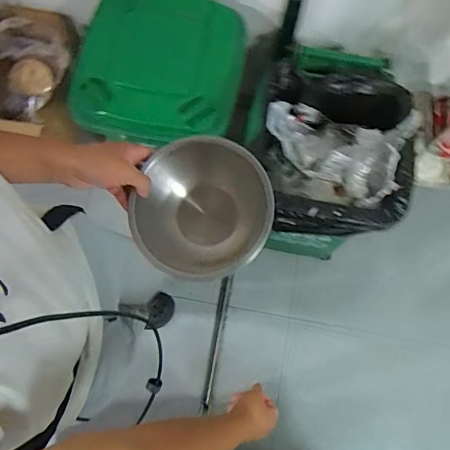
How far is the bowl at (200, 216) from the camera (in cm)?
62.4
